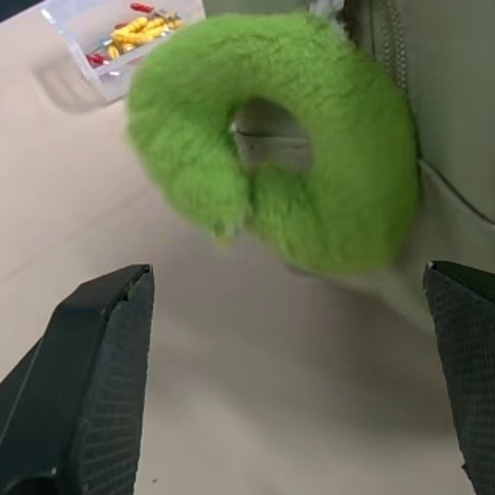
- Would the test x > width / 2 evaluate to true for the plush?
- yes
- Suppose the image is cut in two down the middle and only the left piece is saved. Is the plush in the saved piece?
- no
